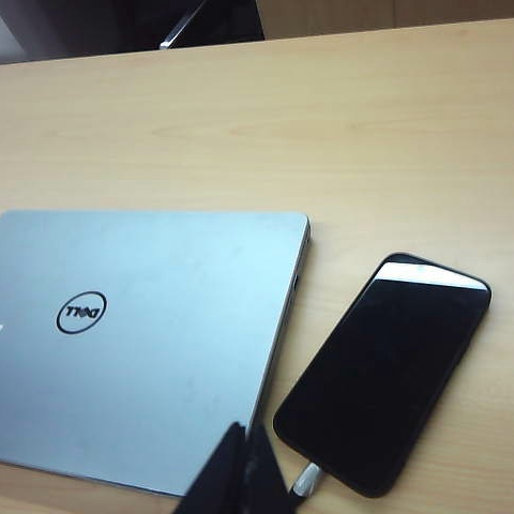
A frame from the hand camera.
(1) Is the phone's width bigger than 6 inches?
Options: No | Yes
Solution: No
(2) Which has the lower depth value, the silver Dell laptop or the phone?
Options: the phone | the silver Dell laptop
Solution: the phone
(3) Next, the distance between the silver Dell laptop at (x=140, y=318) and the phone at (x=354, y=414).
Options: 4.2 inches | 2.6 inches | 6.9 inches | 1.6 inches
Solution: 6.9 inches
